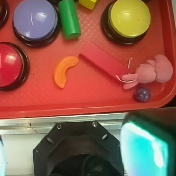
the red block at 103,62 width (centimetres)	3.0
